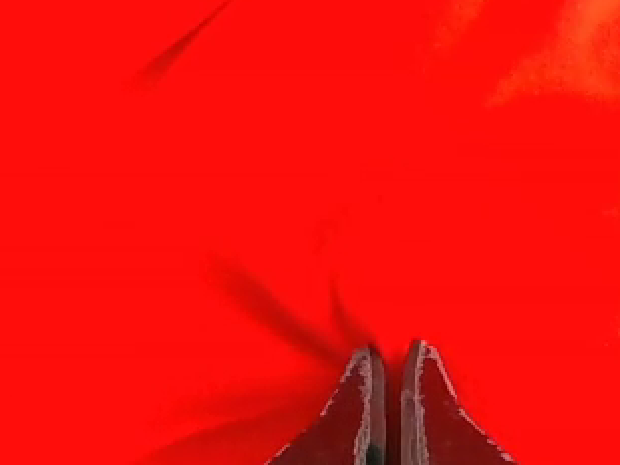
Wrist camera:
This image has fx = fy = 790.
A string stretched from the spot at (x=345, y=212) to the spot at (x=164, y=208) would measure 3 cm.
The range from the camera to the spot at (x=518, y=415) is 15 cm.
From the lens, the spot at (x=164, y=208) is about 15 cm away.
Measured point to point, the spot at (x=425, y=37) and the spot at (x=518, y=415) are 8 cm apart.
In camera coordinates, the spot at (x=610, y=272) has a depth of 15 cm.
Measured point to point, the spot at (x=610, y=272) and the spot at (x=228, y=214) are 8 cm apart.
